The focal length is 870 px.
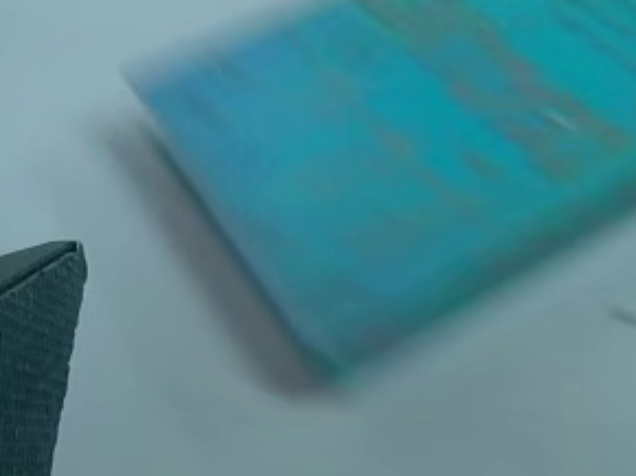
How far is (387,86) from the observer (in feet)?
1.109

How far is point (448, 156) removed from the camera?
30.9 cm

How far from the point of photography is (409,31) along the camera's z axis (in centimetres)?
36.1

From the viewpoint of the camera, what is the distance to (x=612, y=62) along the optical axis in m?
0.334

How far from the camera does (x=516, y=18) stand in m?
0.359

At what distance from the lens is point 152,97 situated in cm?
34.8

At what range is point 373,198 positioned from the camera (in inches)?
11.76

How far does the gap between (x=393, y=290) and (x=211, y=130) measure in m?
0.105

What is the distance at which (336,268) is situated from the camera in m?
0.281

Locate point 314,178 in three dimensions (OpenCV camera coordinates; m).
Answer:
(-0.001, -0.021, 0.308)

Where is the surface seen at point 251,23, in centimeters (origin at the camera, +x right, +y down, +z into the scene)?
(-3.3, -10.7, 42.4)

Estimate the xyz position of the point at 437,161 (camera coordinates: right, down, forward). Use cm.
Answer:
(4.2, -2.7, 30.8)

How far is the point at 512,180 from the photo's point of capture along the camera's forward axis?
29.8 cm
